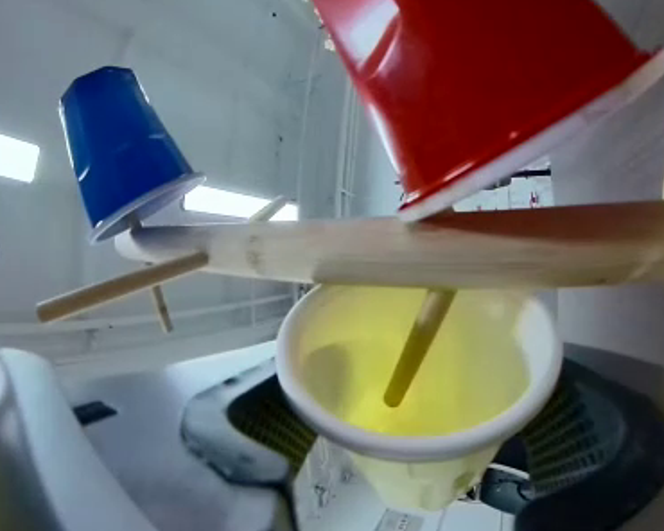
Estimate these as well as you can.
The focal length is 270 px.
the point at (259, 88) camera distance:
118 in
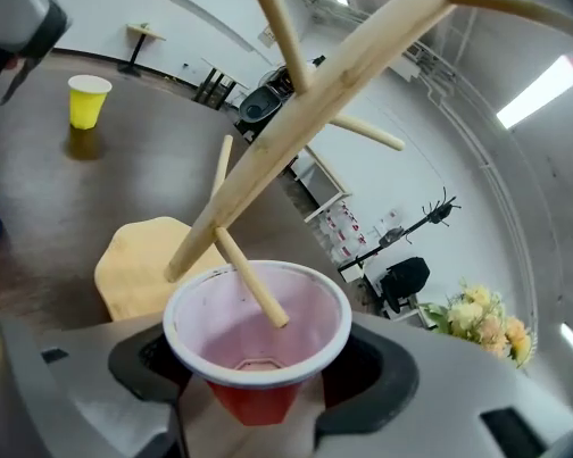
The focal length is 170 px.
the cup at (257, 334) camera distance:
3 in
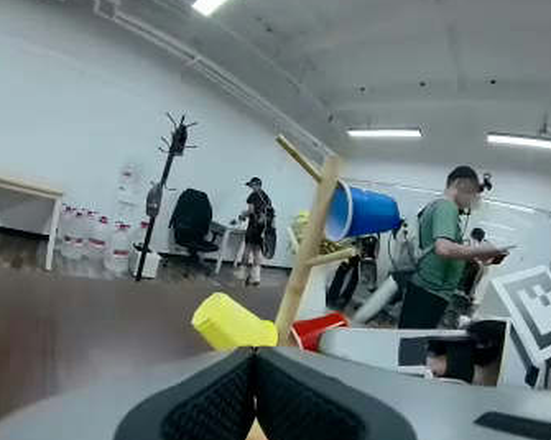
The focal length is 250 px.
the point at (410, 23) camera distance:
92 in
